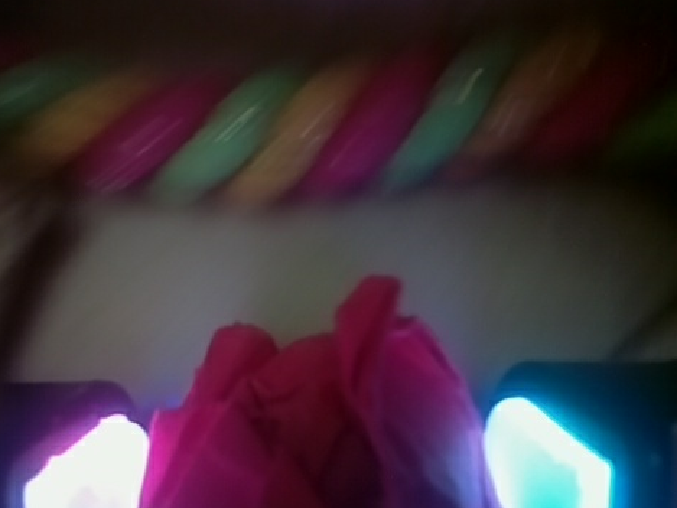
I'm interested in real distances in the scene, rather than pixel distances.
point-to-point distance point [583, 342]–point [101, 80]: 3.8 inches
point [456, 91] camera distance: 3.2 inches
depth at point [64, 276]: 3.3 inches
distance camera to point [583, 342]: 3.5 inches
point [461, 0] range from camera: 2.9 inches
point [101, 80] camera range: 2.9 inches
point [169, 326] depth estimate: 3.4 inches
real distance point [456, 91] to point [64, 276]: 3.0 inches
